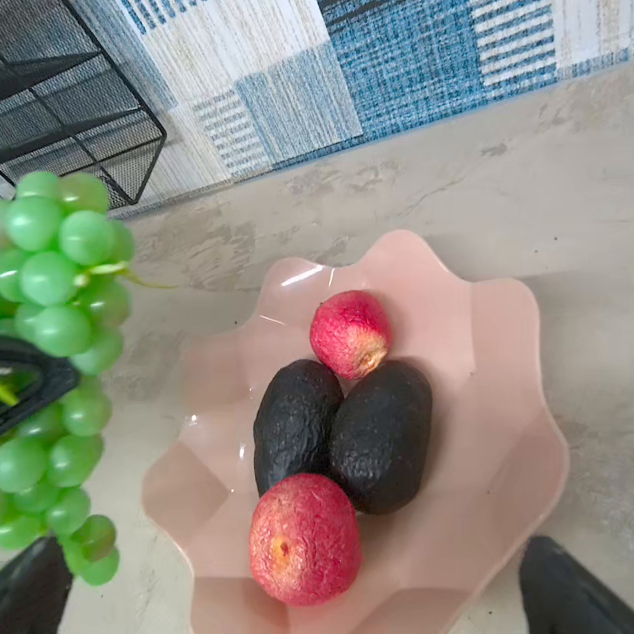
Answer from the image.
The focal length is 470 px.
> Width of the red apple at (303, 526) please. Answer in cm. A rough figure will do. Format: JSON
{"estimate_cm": 5}
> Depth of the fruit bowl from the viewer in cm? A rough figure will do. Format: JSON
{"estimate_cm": 24}
